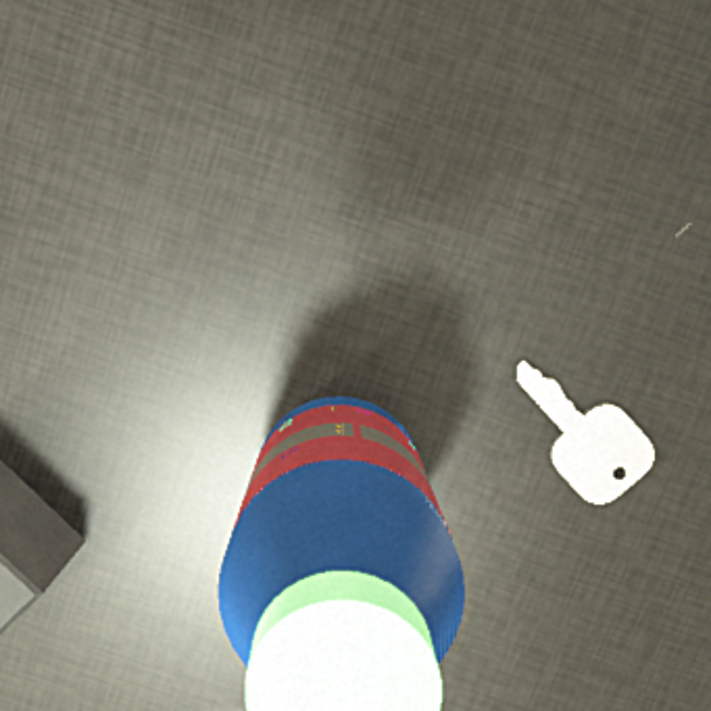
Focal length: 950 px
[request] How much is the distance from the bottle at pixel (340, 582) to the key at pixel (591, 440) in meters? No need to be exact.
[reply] 0.14 meters
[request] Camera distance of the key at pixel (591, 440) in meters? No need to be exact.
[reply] 0.27 meters
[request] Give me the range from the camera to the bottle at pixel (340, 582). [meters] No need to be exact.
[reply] 0.15 meters
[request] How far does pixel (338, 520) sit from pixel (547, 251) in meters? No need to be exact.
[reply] 0.13 meters
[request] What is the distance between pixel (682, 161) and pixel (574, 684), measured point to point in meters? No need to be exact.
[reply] 0.15 meters
